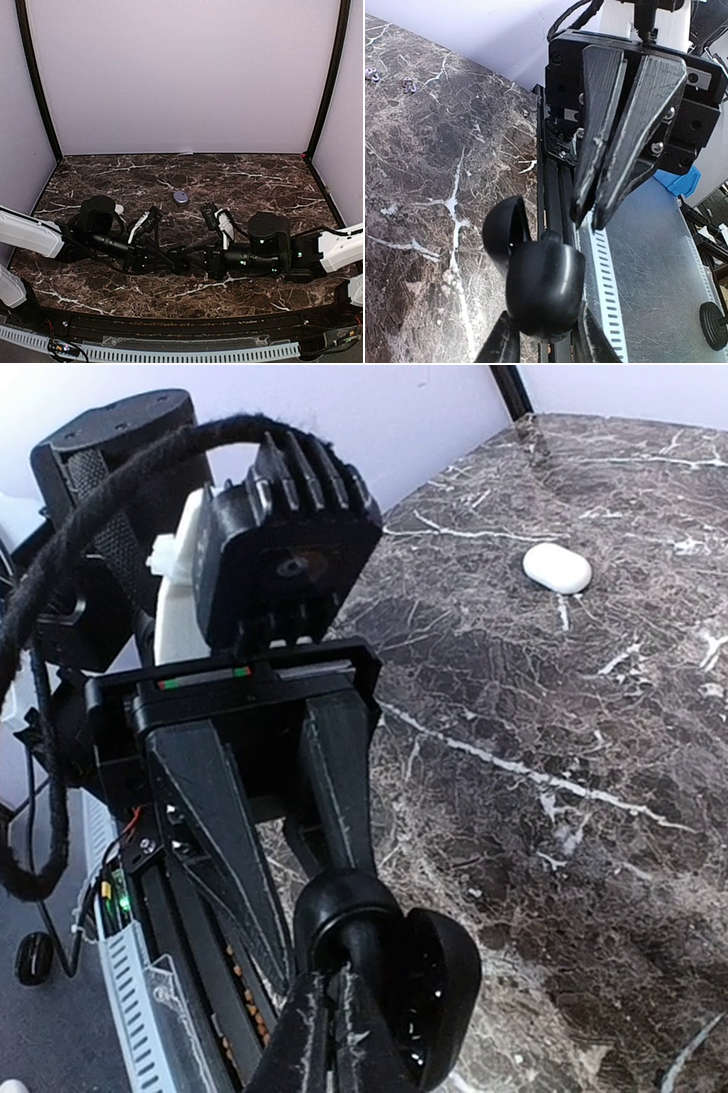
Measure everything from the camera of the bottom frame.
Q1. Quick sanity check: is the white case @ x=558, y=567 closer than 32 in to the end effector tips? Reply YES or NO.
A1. YES

